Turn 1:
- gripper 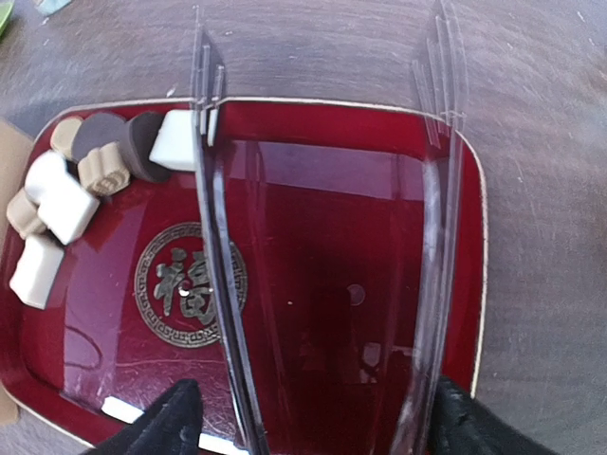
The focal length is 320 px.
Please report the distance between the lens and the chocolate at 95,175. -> approx. 126mm
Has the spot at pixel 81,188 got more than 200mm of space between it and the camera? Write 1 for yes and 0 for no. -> 0
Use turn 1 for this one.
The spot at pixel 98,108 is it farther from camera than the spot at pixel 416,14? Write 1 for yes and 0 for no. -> 0
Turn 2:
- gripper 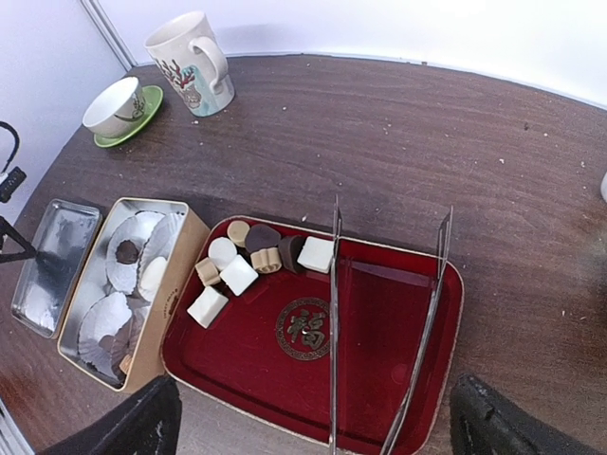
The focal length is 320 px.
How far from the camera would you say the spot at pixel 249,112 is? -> approx. 426mm
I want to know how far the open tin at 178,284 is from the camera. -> approx. 284mm
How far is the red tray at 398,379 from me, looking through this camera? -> approx. 226mm
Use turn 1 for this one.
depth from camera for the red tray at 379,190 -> approx. 137mm
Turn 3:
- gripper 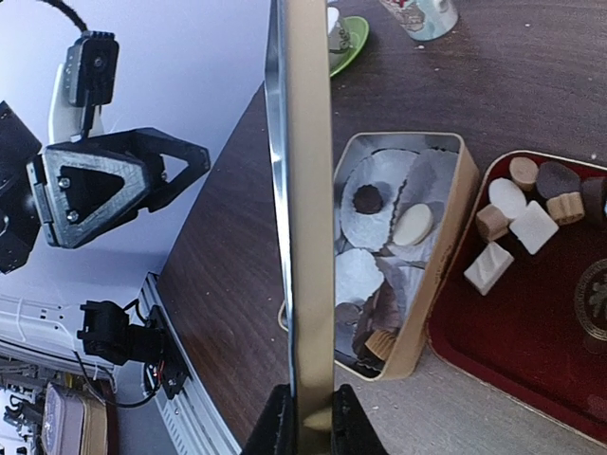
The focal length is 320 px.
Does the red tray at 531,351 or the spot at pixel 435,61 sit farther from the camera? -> the spot at pixel 435,61
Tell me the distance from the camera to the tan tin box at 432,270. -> approx. 204mm
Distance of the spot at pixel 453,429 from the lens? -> approx. 184mm
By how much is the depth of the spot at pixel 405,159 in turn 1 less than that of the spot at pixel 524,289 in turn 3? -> 48mm
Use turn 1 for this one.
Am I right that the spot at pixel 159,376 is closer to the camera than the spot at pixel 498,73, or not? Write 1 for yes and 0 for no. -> 1
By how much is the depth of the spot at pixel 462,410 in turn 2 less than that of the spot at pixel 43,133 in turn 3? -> 343mm
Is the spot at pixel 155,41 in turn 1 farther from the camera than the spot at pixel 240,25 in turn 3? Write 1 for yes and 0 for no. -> 0
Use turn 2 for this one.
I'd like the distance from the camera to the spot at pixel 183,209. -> approx. 310mm
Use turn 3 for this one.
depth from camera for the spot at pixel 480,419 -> approx. 175mm
